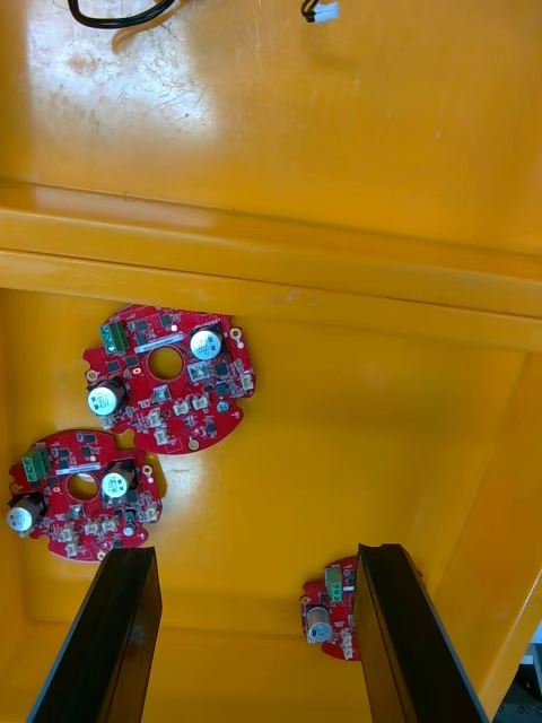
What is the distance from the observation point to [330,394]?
10.45 inches

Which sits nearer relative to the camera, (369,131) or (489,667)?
(369,131)

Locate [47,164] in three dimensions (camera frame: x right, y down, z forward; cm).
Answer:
(-10.4, -9.2, 21.6)

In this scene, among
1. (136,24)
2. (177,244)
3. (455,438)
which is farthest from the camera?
(455,438)

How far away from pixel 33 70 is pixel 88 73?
2.5 centimetres

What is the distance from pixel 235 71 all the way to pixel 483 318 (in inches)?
6.20

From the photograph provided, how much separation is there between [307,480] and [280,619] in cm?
12.8

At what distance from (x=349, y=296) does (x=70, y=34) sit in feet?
0.56

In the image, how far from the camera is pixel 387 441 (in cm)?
27.8

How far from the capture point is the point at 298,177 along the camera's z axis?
0.729 feet

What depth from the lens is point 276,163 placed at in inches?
8.64

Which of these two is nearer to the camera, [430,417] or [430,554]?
[430,417]

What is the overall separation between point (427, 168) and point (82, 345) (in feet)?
0.68

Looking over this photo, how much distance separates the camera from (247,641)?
333mm

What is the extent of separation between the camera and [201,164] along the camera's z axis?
0.718 feet

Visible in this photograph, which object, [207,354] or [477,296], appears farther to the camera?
[207,354]

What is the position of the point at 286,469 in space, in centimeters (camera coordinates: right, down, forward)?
(1.7, 7.6, 28.3)

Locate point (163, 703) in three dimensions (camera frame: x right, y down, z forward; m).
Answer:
(-0.064, 0.233, 0.290)

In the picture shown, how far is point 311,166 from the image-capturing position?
220mm

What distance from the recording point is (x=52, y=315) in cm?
24.4

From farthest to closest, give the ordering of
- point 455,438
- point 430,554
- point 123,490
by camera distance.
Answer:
point 430,554
point 455,438
point 123,490

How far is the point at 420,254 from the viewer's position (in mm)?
195

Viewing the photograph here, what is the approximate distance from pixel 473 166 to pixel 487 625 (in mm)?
269
